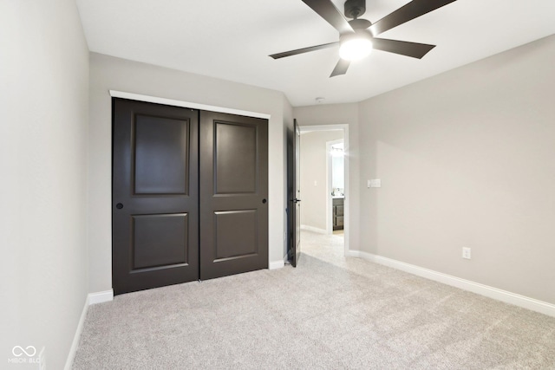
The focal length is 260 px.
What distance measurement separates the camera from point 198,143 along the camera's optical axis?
3006 millimetres

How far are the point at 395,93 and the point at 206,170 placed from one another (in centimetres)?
272

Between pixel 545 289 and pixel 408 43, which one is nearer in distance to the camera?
pixel 408 43

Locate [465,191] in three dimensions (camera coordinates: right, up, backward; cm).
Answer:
(205, -8, -284)

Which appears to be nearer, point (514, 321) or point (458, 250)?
point (514, 321)

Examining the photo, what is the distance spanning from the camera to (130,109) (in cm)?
265

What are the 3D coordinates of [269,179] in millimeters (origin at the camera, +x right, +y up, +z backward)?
(-111, 70, -3496)

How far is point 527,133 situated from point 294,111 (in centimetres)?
289

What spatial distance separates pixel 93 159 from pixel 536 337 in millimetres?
3944

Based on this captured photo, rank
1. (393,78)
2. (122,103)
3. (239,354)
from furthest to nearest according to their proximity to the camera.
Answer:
(393,78) → (122,103) → (239,354)

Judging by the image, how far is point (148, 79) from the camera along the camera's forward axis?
2.77 meters

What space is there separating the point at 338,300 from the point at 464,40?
2.65m

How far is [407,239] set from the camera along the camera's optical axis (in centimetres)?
342

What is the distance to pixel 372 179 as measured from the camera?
152 inches

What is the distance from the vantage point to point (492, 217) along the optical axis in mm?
2623

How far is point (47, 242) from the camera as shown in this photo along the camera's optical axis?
4.05 feet

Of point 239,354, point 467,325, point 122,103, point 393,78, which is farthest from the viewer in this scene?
point 393,78

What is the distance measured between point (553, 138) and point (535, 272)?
47.2 inches

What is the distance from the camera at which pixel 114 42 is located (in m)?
2.36

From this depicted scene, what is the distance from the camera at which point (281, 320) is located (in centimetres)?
213

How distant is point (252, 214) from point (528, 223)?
2.81 m

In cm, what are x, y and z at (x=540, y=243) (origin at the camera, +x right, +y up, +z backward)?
(235, -53, -232)

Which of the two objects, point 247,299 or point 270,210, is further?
point 270,210
